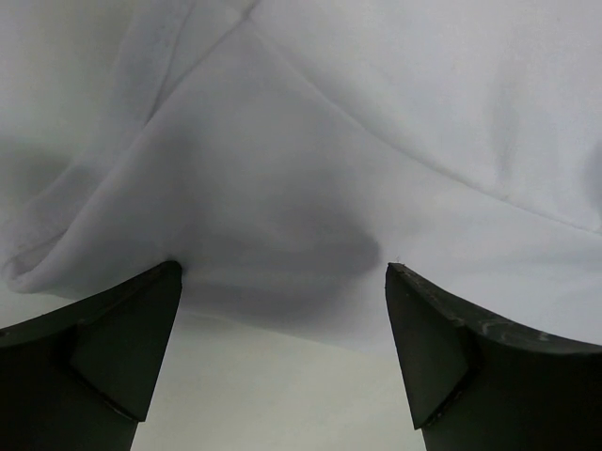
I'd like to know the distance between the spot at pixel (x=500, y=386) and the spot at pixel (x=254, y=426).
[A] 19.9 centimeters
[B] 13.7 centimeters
A
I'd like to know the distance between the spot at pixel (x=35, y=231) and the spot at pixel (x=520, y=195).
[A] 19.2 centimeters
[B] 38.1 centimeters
A
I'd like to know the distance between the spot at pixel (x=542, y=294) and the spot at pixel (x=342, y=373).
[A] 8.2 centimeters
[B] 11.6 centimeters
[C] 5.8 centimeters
B
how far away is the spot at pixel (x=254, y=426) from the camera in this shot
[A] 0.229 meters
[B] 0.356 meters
A
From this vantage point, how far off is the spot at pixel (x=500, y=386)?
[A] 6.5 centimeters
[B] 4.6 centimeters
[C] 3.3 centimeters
A
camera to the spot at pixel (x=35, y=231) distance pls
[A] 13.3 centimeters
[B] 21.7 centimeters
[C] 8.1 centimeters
A
